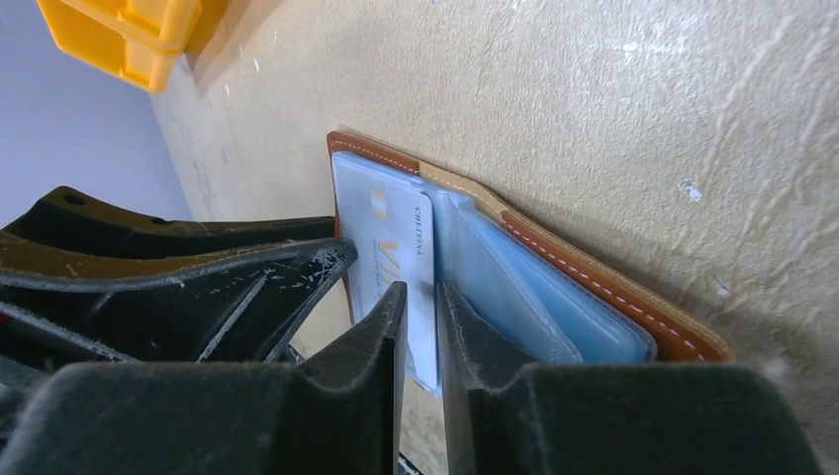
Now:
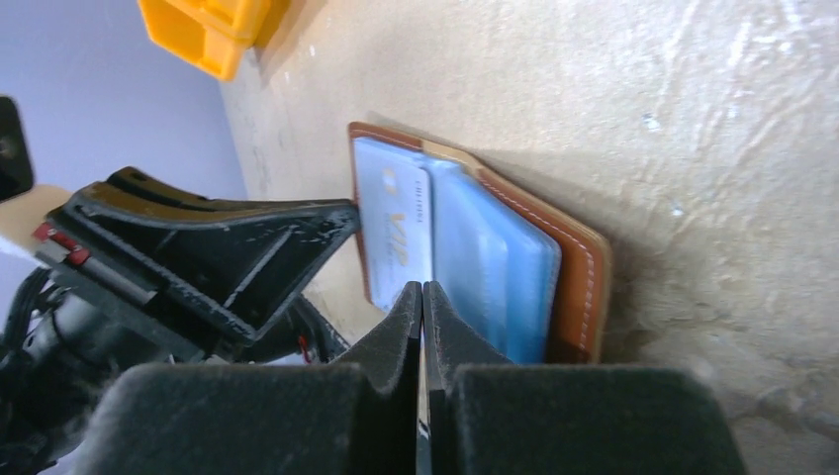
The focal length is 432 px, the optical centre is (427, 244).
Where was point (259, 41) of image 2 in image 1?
[191, 47]
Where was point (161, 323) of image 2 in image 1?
hidden
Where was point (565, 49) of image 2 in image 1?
[578, 97]
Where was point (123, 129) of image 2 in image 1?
[36, 143]
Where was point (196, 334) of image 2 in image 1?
hidden
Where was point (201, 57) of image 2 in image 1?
[123, 68]
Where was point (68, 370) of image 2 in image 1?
out of view
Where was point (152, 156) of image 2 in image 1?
[76, 172]
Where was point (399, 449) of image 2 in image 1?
on the gripper
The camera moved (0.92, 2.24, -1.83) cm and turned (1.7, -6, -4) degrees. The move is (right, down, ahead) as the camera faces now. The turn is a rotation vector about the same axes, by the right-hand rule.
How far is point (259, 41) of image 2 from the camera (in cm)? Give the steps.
Match in image 1: (191, 47)
Lens distortion: small
Without the rotation = (191, 47) rotated by (-1.7, 6, 4) degrees = (262, 58)
Disparity in y = 58 - 41 = 17 px
Pixels from centre = 58 - 244 = -186 px
Depth = (focal length * move down - pixels from centre * move ahead) / disparity = (432 * 2.24 - (-186) * (-1.83)) / 17 = (967.68 - 340.38) / 17 = 627.3 / 17 = 36.9 cm
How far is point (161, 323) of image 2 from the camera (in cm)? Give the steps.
Match in image 1: hidden, so can't triangulate
Estimated depth ≈ 18.9 cm
